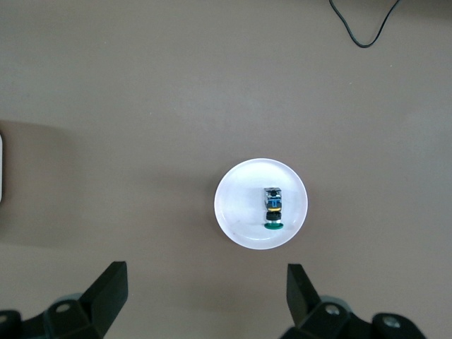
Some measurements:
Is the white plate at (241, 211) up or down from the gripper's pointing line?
Go down.
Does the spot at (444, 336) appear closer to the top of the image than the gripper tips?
No.
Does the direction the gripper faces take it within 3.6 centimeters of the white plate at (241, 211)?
no
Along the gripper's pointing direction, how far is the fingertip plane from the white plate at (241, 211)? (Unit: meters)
Looks like 0.388 meters.
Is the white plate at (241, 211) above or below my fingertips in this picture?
In the picture, the white plate at (241, 211) is above the fingertips.
